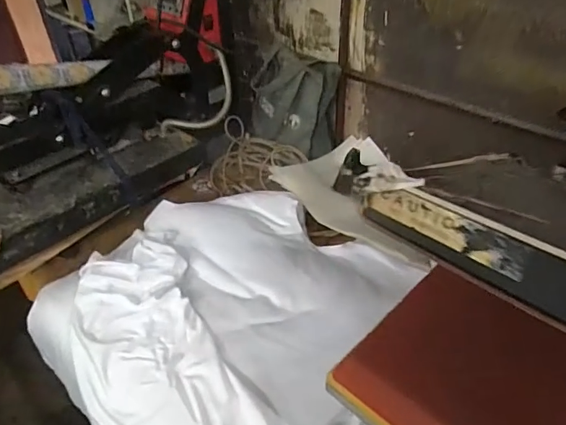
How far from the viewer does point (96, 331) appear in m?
0.761

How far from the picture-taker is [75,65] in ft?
2.970

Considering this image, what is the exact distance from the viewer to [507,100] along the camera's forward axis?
3.000 ft

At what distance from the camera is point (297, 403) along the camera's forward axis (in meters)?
0.653

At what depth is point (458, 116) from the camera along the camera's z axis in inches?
40.24

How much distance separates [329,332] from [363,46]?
693 millimetres

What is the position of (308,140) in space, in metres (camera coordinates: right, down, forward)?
(0.064, -0.180, 1.147)

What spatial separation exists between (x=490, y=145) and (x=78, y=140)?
85.8cm

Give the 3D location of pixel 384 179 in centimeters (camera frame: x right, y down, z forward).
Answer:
(7.8, -2.5, 35.0)

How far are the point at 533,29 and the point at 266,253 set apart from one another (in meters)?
0.635

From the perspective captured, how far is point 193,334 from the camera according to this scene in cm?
75.7

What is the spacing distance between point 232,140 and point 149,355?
621 mm

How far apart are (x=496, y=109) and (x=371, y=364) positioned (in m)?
0.668

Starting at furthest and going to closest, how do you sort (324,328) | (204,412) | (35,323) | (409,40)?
(409,40) > (35,323) > (324,328) > (204,412)

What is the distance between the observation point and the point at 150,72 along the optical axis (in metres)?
1.050

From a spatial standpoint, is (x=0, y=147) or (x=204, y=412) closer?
(x=204, y=412)

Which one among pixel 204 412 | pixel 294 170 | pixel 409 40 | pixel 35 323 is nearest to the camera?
pixel 204 412

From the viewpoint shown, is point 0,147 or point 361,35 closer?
point 0,147

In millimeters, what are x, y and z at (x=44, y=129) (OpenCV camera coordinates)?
(-467, -163, 902)

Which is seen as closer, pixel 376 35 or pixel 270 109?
pixel 376 35

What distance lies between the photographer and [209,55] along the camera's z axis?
1087 mm

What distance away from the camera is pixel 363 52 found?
43.31 inches

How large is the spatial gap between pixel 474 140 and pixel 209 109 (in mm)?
635
